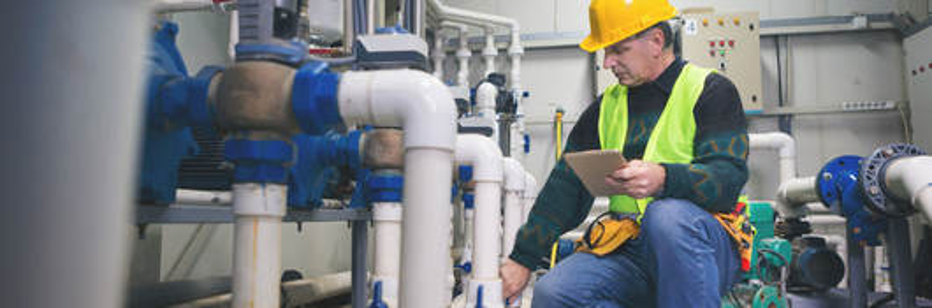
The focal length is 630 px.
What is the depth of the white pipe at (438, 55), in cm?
413.3
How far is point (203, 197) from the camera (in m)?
1.121
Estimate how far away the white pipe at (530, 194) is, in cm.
301.4
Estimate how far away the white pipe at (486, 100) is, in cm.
280.3
